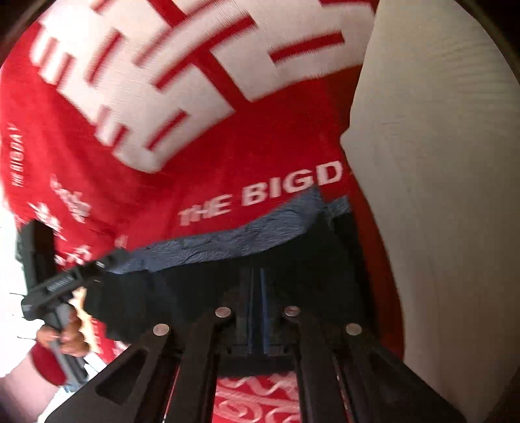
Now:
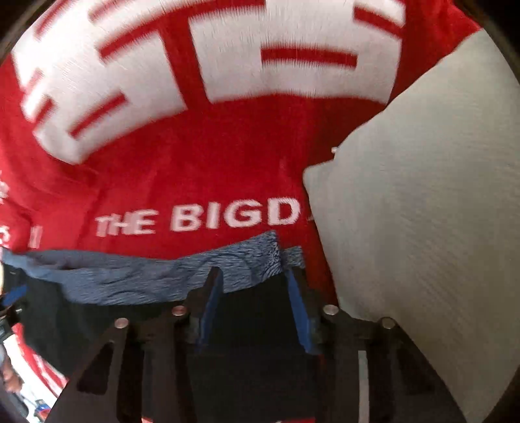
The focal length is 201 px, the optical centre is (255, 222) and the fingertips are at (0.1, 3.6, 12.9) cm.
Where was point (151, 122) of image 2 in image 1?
[212, 126]
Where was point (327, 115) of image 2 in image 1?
[340, 87]
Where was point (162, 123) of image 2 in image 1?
[221, 125]
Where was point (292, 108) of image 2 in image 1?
[311, 90]
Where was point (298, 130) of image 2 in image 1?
[323, 106]
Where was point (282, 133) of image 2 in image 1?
[313, 111]
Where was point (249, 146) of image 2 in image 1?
[292, 128]
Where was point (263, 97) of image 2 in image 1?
[286, 88]
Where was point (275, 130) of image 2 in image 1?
[306, 110]
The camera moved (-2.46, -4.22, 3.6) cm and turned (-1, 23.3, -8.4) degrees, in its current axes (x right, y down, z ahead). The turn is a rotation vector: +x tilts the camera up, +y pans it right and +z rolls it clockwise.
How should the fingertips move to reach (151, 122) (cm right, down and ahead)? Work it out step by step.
Same point in image 1: (212, 126)
Lens distortion: too large to triangulate
Depth by eye: about 14.7 cm
Right of the camera: about -9.4 cm
Down from the camera: about -8.9 cm
Offset = (right, down, depth) - fingertips = (-9.4, -8.9, 14.7) - (0.1, 3.6, 12.9) = (-9.5, -12.5, 1.8) cm
Between the fingers? no
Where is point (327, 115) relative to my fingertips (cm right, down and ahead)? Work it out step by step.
Same point in image 1: (340, 87)
Lens distortion: too large to triangulate
Depth by eye: about 15.3 cm
Right of the camera: about 6.4 cm
Down from the camera: about -9.5 cm
Offset = (right, down, depth) - fingertips = (6.4, -9.5, 15.3) - (0.1, 3.6, 12.9) = (6.3, -13.1, 2.4) cm
Between the fingers? no
